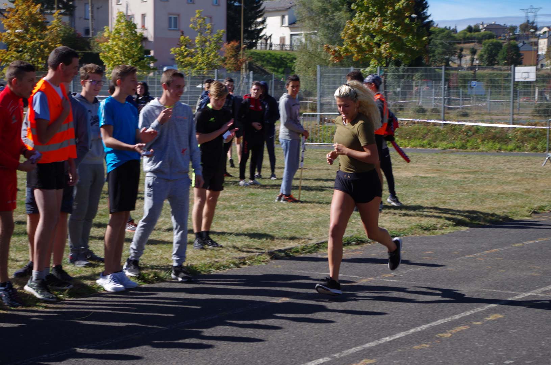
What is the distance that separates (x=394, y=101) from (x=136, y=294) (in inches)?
831

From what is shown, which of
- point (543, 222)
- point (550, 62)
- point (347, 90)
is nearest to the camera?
point (347, 90)

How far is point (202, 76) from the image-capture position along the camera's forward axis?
102ft

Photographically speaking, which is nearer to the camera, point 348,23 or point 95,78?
point 95,78

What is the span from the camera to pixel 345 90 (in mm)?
6223

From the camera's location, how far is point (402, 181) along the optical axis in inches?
572

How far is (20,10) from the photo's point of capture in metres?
43.4

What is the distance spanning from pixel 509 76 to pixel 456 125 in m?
2.64

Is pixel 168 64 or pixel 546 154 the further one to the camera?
pixel 168 64

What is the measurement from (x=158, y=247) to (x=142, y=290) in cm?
180

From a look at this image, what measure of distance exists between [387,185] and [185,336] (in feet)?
28.0

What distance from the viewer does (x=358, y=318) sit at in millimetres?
5625

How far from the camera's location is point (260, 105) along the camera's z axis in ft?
45.5

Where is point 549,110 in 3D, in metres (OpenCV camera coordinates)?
(9.77, -2.56, 23.88)

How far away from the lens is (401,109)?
2642cm

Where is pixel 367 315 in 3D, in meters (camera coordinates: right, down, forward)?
(0.79, 1.13, 5.73)

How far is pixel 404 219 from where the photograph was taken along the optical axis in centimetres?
1030

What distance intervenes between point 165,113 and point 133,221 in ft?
13.0

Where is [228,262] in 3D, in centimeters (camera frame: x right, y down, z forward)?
(-53, 91, 763)

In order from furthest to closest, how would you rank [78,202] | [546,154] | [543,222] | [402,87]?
[402,87] → [546,154] → [543,222] → [78,202]

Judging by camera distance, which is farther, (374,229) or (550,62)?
(550,62)

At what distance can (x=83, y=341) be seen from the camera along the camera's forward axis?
505 cm

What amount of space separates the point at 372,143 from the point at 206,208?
9.28 ft
